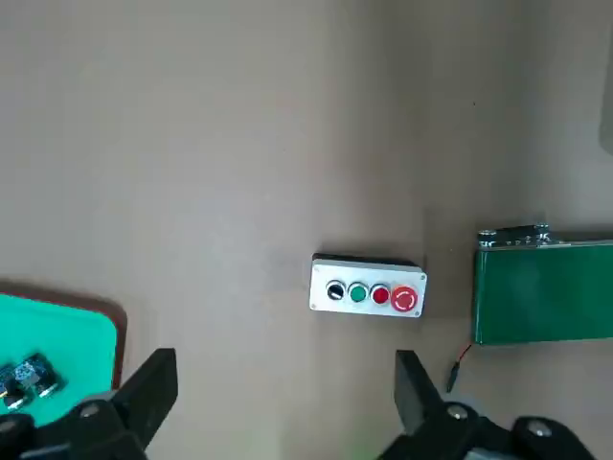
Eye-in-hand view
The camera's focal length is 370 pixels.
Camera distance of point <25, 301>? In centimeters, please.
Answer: Somewhere near 59.4 centimeters.
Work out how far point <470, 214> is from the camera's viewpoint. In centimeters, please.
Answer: 59.9 centimeters from the camera.
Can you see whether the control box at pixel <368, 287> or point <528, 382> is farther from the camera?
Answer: Probably point <528, 382>.
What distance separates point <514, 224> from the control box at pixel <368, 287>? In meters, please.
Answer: 0.272 meters
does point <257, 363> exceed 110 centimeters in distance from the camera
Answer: Nope
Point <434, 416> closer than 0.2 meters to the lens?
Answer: Yep
